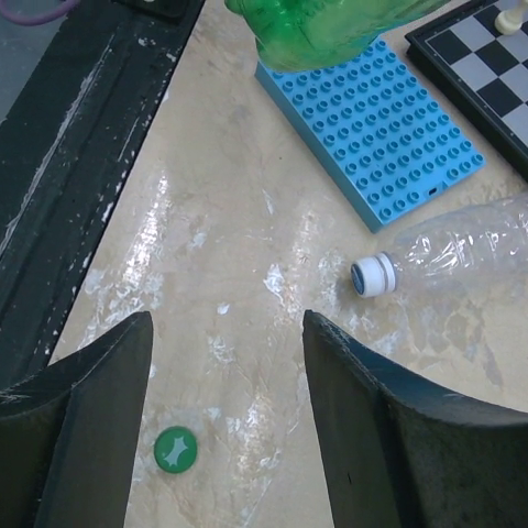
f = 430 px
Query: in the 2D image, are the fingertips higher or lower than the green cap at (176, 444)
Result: higher
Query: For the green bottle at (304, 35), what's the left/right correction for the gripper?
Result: right 2.5 cm
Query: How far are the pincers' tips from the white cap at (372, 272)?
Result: 20.1 cm
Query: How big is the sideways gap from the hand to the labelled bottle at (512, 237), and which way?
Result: right 20.7 cm
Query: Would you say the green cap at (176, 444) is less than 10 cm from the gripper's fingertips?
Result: no
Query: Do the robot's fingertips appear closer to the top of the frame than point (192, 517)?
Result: yes
